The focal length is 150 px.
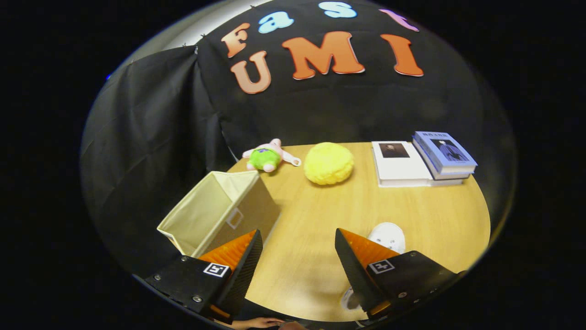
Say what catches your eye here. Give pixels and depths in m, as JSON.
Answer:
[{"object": "white shoe", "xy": [388, 237], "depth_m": 0.219}, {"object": "yellow fluffy ball", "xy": [328, 162], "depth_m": 0.404}, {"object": "small plush toy", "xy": [268, 156], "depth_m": 0.575}, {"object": "beige storage box", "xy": [215, 215], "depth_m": 0.390}]

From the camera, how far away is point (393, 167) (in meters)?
0.394

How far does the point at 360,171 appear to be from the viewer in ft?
1.558

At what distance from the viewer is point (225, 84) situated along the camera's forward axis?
806 mm

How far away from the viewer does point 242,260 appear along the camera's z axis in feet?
0.273

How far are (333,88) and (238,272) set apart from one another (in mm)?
788

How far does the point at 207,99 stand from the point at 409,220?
54.31 inches

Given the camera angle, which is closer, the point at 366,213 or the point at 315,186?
the point at 366,213

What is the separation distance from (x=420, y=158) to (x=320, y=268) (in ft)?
1.603

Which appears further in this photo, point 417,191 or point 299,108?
point 299,108

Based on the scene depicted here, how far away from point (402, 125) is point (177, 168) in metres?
1.350

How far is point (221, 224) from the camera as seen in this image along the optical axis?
21.0 centimetres

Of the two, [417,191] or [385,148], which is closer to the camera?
[417,191]

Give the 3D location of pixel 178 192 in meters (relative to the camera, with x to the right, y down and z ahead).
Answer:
(-0.800, 0.167, 0.771)

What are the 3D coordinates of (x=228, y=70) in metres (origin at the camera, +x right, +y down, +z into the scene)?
(-0.481, -0.797, 0.729)

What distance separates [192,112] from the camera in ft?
2.673

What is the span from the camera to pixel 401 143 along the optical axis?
51.2 centimetres

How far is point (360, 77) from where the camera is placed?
0.515 meters
